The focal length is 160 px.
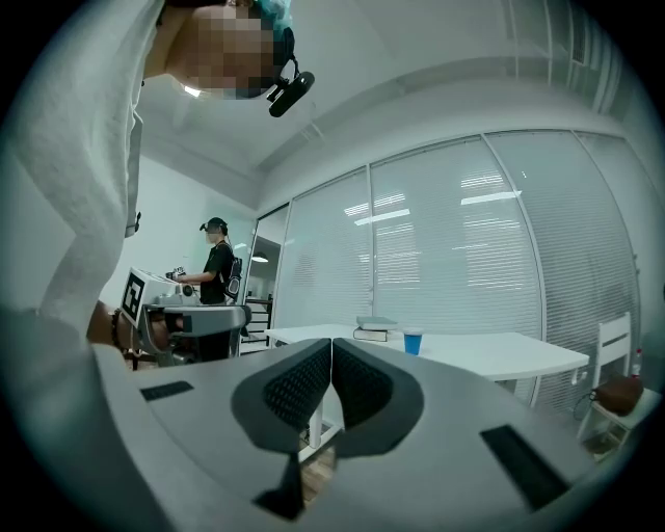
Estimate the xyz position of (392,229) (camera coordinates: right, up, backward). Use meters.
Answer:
(0.466, 0.257, -1.144)

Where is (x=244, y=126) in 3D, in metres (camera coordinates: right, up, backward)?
(-1.417, 2.224, -1.867)

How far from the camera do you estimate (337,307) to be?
1.25m

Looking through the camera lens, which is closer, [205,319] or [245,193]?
[205,319]

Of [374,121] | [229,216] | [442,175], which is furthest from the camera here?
[229,216]

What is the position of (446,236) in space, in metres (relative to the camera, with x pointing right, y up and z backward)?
(0.763, 0.174, -0.899)

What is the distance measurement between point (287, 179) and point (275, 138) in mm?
753

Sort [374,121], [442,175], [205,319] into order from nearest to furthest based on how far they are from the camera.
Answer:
[205,319], [442,175], [374,121]

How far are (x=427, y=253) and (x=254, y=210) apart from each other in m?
2.73

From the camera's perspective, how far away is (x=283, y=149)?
2359 mm

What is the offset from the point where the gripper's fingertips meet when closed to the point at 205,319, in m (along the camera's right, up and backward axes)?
(-0.139, -0.013, -0.040)

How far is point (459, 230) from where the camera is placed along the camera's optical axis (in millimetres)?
851

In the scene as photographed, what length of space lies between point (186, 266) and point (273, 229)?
1514 millimetres

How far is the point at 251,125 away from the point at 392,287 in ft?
9.97

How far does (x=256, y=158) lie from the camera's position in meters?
2.43

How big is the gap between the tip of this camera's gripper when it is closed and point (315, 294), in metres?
1.34

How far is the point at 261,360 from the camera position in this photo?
7.2 cm

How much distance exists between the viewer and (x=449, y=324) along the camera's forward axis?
0.78m

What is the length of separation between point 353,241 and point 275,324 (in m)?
1.24

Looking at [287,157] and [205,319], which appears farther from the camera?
[287,157]

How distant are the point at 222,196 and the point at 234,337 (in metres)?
2.76

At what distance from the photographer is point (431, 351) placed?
47.8 cm

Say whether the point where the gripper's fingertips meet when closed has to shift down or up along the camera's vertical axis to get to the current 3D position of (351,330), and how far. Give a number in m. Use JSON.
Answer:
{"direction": "down", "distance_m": 0.377}

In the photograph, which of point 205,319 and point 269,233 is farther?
point 269,233

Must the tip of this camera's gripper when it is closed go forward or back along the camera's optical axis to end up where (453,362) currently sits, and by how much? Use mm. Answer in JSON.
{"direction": "forward", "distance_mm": 238}

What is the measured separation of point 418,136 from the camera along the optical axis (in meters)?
1.14

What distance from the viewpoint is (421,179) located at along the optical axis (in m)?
1.08
